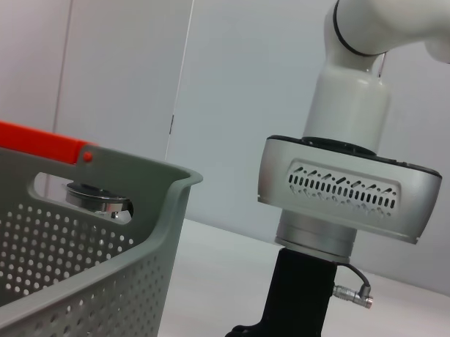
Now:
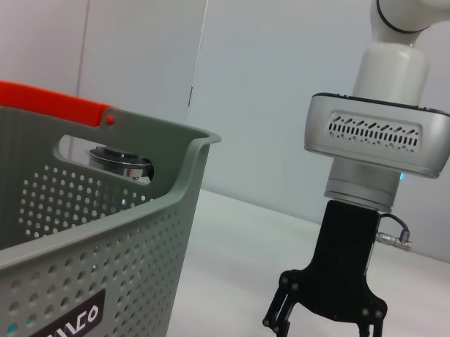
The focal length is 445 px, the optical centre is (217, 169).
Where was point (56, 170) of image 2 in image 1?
[31, 209]
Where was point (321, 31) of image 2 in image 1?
[300, 61]
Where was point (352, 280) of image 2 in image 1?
moved
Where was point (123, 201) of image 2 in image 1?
[101, 242]
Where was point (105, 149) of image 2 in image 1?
[83, 184]
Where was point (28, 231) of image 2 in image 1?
[1, 273]
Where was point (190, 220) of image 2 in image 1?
[171, 264]
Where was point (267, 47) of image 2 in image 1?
[247, 76]
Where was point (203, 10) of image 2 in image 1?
[184, 40]
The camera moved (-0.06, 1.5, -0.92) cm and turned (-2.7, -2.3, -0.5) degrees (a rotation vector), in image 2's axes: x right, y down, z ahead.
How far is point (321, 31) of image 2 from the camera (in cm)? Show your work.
Match in image 1: (300, 61)
Lens distortion: small
Corrected for the turn = (300, 61) rotated by (2.7, 2.3, 0.5) degrees = (321, 38)
Parallax in y = 38 - 31 = 7 px, too small to triangulate
Estimated depth: about 80.7 cm
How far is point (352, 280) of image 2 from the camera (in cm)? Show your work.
Match in image 1: it moved, so can't triangulate
Estimated depth: about 36.5 cm
